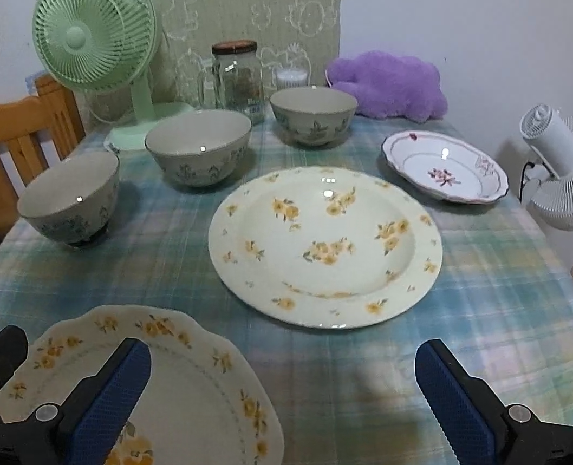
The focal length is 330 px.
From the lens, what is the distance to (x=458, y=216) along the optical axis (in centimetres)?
36.1

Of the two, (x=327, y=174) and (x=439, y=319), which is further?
(x=327, y=174)

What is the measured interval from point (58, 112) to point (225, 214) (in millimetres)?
558

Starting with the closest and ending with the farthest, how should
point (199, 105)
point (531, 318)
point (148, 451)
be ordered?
point (148, 451)
point (531, 318)
point (199, 105)

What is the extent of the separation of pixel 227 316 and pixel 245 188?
0.14 metres

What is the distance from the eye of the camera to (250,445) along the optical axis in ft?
0.54

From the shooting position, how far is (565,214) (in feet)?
1.68

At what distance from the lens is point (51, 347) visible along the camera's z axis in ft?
0.65

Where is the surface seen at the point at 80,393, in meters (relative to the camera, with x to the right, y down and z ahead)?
(-0.054, 0.042, 0.068)

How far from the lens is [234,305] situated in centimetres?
27.1

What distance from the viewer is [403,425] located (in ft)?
0.63

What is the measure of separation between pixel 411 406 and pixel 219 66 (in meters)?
0.51

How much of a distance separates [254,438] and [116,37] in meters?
0.46

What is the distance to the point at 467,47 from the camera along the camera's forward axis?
0.56m

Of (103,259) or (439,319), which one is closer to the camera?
(439,319)

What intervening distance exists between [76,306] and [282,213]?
0.23 m

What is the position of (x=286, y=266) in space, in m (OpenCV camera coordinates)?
(0.000, 0.030, 0.295)

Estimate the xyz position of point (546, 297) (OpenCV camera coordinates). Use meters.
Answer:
(0.270, 0.063, 0.264)

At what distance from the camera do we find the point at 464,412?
0.229 feet

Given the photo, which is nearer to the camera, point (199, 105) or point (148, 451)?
point (148, 451)

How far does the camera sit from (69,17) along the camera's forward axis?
305 mm

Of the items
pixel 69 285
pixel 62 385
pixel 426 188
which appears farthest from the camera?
pixel 426 188

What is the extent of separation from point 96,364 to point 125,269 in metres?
0.11
